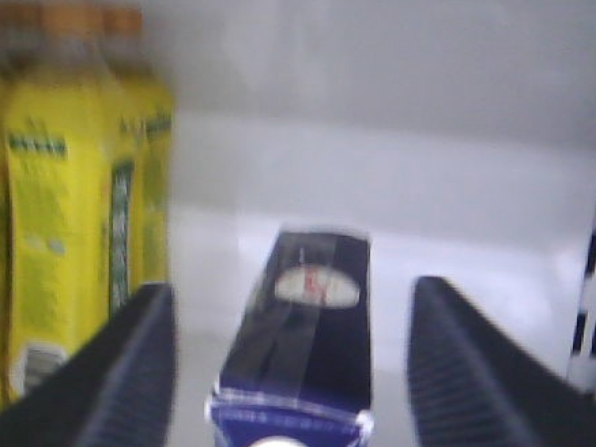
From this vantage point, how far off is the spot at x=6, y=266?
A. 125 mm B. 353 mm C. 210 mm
B
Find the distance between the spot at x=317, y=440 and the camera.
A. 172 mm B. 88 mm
A
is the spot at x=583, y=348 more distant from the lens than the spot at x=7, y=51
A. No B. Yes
B
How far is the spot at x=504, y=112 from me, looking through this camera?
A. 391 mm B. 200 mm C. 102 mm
A
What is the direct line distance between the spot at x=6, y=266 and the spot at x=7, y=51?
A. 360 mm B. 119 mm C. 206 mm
B
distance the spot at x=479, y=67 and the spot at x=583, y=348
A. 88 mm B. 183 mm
B
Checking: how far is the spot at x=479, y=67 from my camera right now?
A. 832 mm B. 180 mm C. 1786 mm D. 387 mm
D
